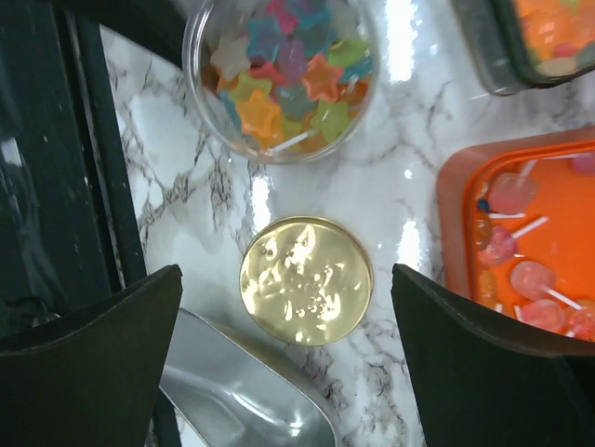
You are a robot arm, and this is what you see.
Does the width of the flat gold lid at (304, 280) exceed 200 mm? no
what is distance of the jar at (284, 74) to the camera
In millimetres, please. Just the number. 165
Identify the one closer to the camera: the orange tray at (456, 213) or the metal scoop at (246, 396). orange tray
